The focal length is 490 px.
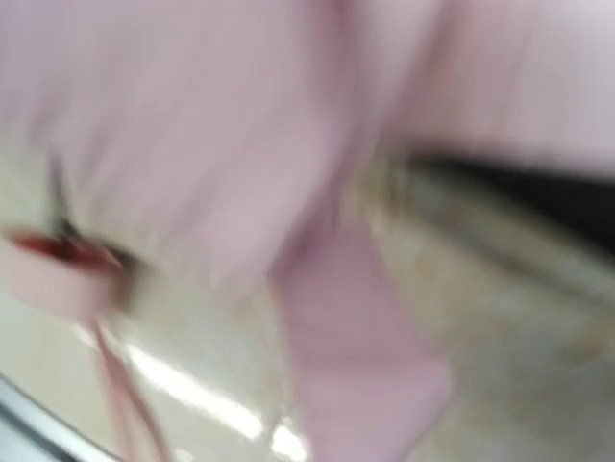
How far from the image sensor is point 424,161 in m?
0.194

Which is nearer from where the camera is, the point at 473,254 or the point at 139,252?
the point at 473,254

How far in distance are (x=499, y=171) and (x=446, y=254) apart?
0.040 metres

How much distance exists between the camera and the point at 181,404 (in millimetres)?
199

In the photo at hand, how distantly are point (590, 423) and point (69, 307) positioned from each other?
0.722 ft

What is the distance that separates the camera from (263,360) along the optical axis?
0.640 feet

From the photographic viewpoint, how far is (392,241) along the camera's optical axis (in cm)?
19.1

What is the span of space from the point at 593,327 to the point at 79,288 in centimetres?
21.1

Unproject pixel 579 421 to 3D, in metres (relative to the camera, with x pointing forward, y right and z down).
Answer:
(0.165, 0.105, 0.072)

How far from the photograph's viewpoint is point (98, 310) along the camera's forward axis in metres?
0.207

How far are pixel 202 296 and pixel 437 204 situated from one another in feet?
0.343

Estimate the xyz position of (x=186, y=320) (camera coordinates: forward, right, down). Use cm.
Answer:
(20.5, -4.9, 3.8)

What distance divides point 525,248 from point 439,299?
3.9 cm

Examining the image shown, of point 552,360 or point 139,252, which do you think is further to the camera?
point 139,252

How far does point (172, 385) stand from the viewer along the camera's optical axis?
201 millimetres

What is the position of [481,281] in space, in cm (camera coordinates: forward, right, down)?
(18.2, 6.9, 1.9)

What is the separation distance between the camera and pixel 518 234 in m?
0.181

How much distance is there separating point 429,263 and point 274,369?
7.5cm

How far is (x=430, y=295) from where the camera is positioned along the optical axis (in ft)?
0.608

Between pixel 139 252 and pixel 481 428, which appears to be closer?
pixel 481 428

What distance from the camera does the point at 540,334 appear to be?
174mm
